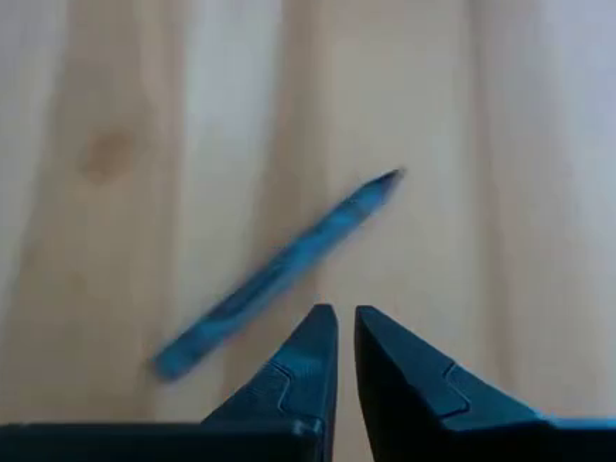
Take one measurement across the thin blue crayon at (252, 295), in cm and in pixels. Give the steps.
Physical size ≈ 7.9 cm
Edge pixels: (156, 377), (401, 170)
Size in pixels = √((401 - 156)² + (377 - 170)²) = 321 px
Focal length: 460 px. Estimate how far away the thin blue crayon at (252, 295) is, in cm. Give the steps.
Depth = focal length × physical size / size in pixels = 460 × 7.9 / 321 = 11.3 cm
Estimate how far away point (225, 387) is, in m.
0.104
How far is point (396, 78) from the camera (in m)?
0.129
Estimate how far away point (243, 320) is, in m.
0.107
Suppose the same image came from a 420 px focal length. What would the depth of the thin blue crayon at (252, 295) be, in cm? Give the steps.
Depth = focal length × physical size / size in pixels = 420 × 7.9 / 321 = 10.3 cm
